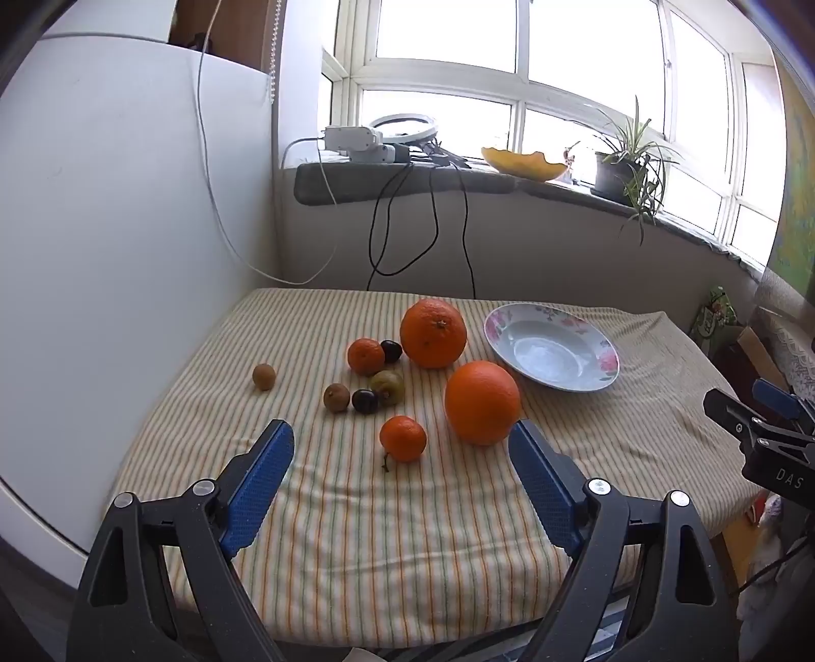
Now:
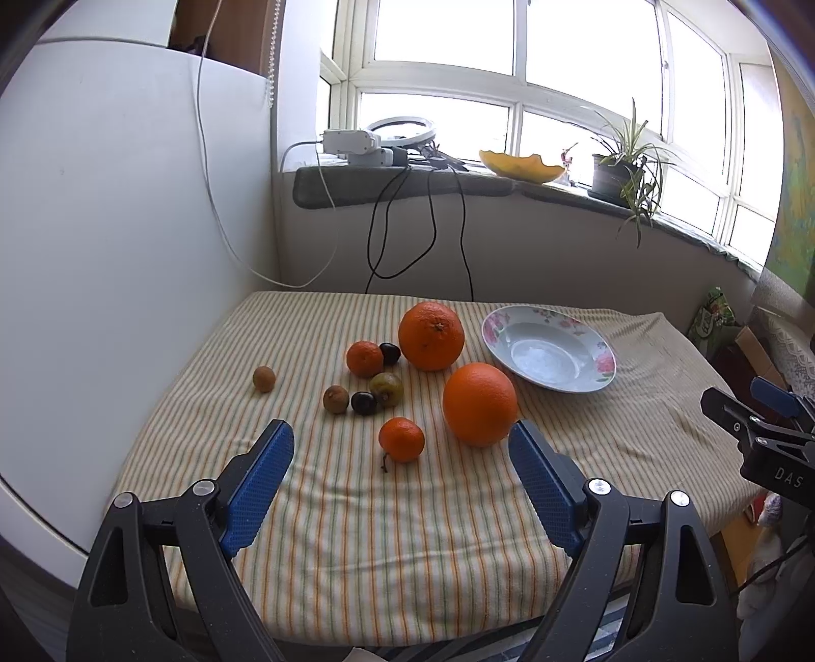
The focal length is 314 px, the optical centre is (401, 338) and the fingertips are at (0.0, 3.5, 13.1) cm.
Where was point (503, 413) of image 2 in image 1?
[506, 412]
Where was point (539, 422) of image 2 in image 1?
[542, 421]
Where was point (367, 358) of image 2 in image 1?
[368, 355]
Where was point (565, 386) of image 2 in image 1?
[567, 384]
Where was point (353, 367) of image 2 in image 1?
[354, 365]
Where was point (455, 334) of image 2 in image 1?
[457, 331]
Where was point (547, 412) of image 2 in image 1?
[550, 411]
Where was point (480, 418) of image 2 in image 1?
[483, 417]
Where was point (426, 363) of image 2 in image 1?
[428, 361]
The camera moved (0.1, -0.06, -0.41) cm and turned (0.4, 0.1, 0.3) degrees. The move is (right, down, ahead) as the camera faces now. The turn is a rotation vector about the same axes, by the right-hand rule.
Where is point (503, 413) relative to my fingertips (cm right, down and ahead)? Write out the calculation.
Match in image 1: (506, 412)
Lens distortion: small
Corrected for the turn = (506, 412) rotated by (-0.4, -0.1, -0.3) degrees = (506, 414)
Parallax in x = 506 - 503 = 3 px, too small to triangulate
Depth by eye ~ 23.4 cm
Right of the camera ~ 8.0 cm
Down from the camera ~ 5.9 cm
From the fingertips = (right, down, depth) - fingertips = (8.0, 5.9, 23.4) - (0.0, 3.5, 13.1) = (8.0, 2.4, 10.3) cm
Between the fingers? no
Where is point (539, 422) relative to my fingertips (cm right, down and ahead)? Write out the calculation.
Match in image 1: (542, 421)
Lens distortion: too large to triangulate
Depth by eye ~ 28.3 cm
Right of the camera ~ 13.8 cm
Down from the camera ~ 8.3 cm
From the fingertips = (right, down, depth) - fingertips = (13.8, 8.3, 28.3) - (0.0, 3.5, 13.1) = (13.8, 4.8, 15.2) cm
Between the fingers? no
